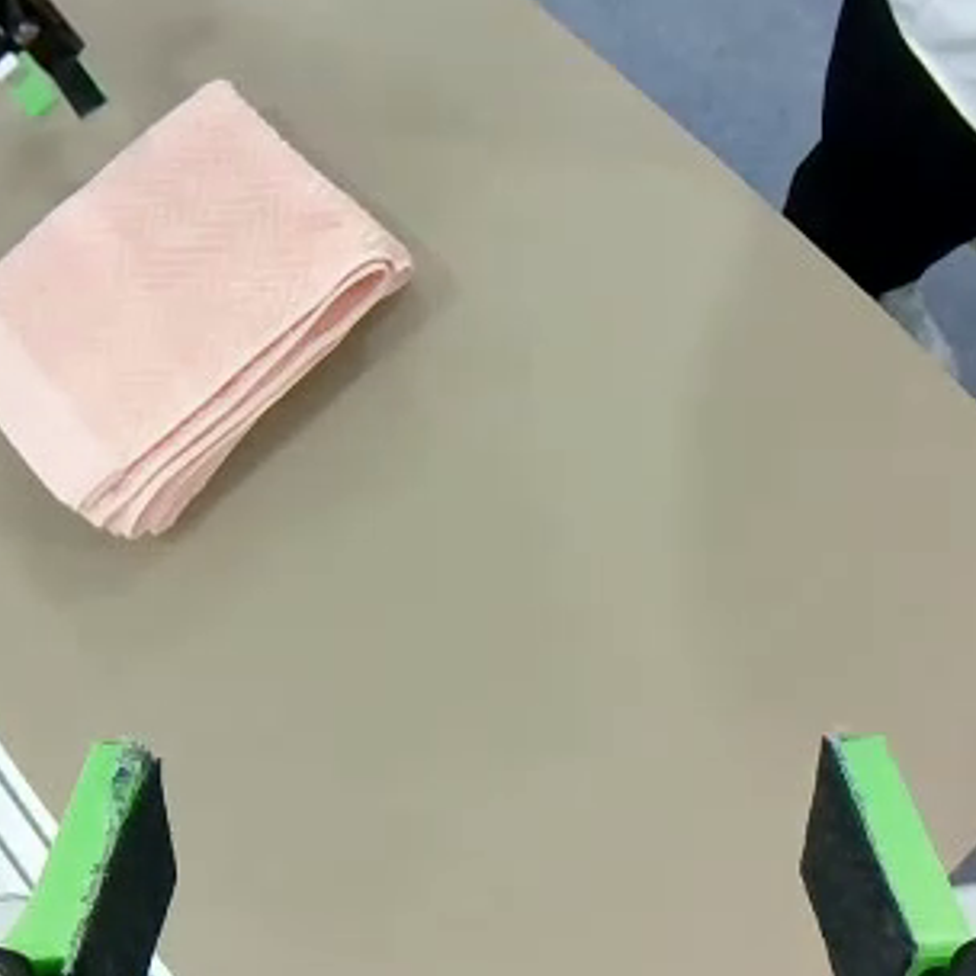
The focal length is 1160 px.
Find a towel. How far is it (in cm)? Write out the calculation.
Location: (181, 293)
Endpoints: (21, 458), (306, 165)
Size in pixels = sqrt((306 - 21)**2 + (458 - 165)**2) = 409 px
True size ~ 24.5 cm
Depth = focal length * true size / size in pixels = 1160 * 24.5 / 409 = 69.5 cm
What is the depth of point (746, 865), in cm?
61.6
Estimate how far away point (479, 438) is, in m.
0.700
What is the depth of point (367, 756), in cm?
64.9
